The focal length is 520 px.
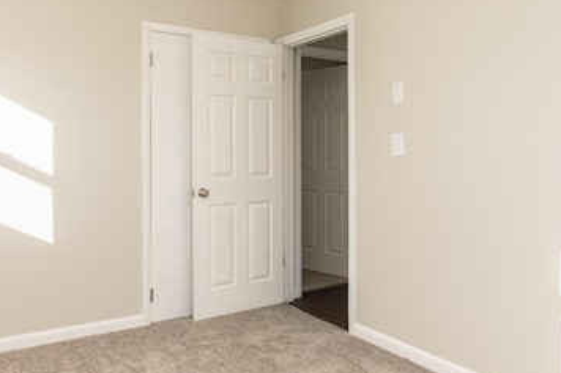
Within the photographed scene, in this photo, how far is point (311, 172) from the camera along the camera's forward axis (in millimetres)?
5503

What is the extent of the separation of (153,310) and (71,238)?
786 mm

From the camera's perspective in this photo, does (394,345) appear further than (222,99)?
No

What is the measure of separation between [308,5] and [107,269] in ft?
7.71

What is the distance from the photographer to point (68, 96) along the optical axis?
127 inches

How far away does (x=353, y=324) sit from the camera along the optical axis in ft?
11.3

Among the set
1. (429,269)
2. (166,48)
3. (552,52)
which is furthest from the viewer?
(166,48)

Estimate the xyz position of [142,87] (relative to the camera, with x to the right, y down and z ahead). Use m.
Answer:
(-0.95, -0.69, 3.51)

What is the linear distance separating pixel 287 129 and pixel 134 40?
135cm

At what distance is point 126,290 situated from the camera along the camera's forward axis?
11.5ft

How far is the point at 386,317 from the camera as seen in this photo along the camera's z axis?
10.5ft

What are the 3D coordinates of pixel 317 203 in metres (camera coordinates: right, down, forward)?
(0.38, 0.18, 5.42)

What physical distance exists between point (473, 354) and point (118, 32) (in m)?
2.89

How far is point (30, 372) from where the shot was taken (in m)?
2.80

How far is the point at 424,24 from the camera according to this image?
2852 mm

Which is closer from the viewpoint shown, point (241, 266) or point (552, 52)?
point (552, 52)

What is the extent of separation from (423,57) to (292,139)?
151 centimetres

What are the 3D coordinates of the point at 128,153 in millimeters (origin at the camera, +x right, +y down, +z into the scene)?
(-1032, -228, 3471)

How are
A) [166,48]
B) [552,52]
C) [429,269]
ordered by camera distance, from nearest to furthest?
[552,52]
[429,269]
[166,48]

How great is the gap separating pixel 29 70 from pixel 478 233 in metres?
2.74

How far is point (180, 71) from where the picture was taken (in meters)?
3.68

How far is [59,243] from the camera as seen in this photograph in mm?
3239
